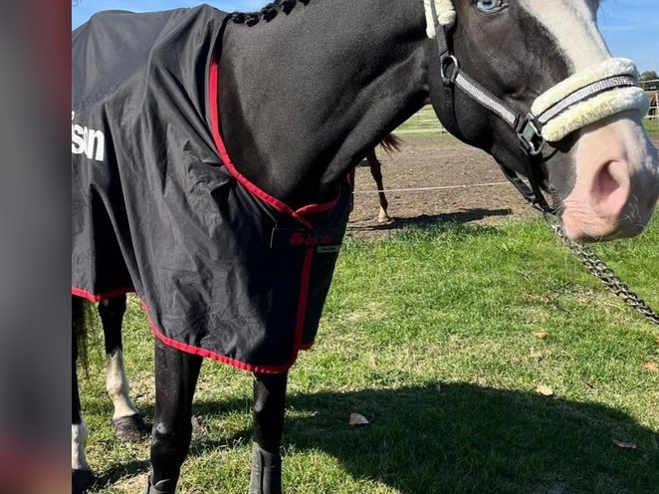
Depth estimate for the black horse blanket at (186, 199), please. 2.21 m
